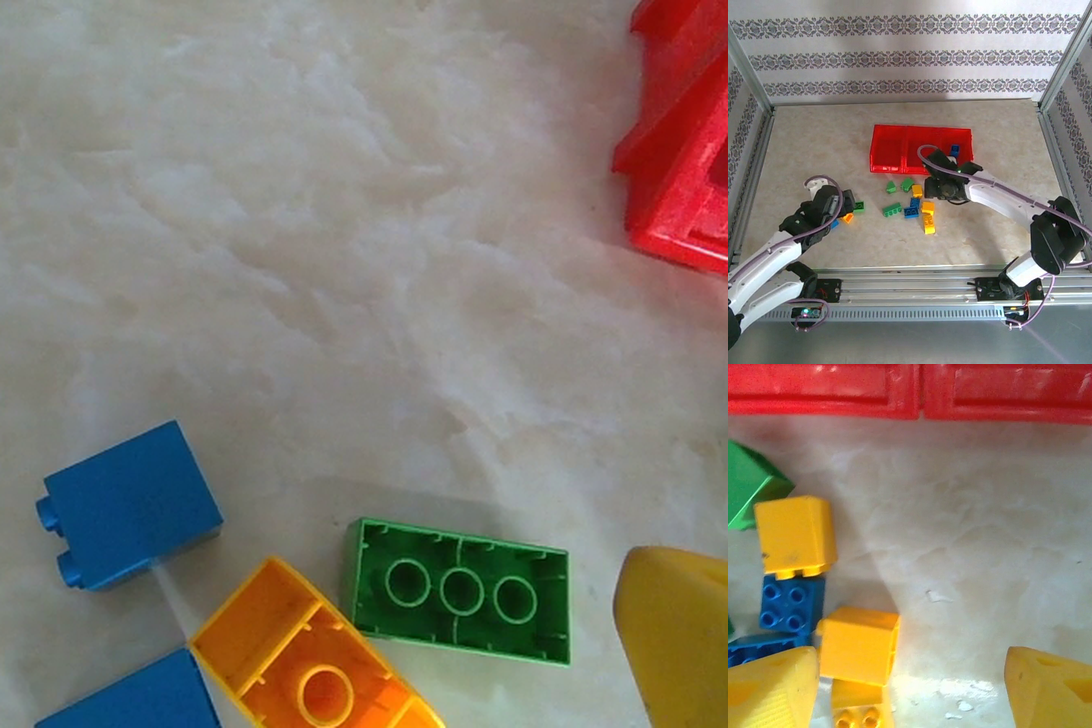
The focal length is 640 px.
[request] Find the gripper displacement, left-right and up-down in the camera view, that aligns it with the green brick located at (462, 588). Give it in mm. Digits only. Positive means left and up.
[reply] -48, -75
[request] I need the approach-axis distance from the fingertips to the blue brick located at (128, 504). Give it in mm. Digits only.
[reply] 64
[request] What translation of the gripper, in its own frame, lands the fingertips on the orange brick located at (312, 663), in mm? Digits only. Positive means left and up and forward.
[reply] -4, -64, 34
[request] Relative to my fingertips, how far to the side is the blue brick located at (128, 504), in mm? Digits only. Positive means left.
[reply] 45
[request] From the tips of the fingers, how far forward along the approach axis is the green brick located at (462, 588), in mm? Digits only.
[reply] 67
